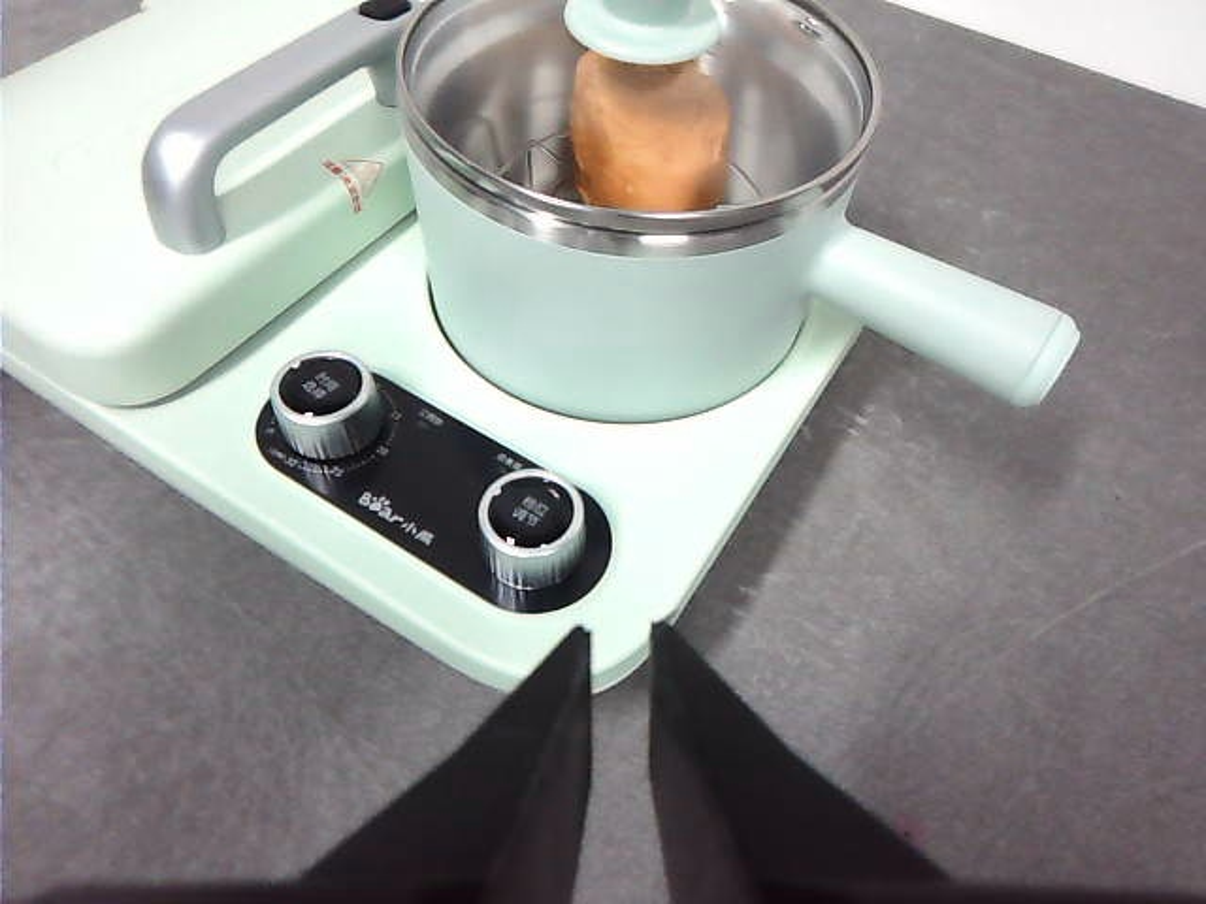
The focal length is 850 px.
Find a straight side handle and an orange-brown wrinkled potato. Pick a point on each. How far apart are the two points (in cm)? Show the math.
Straight side handle: at (943, 311), depth ≈ 26.5 cm
Orange-brown wrinkled potato: at (651, 129), depth ≈ 27.6 cm
Difference in the image plane ≈ 10.9 cm
Depth difference = 27.6 - 26.5 = 1.1 cm
Distance = √(difference in the image plane² + depth difference²) = √(10.9² + 1.1²) = 11.0 cm
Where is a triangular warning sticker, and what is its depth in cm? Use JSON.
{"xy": [353, 179], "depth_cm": 33.0}
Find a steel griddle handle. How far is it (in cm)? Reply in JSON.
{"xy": [236, 132], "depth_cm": 28.5}
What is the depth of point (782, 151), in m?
0.316
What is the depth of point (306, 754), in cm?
28.4
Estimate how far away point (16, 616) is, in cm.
30.6
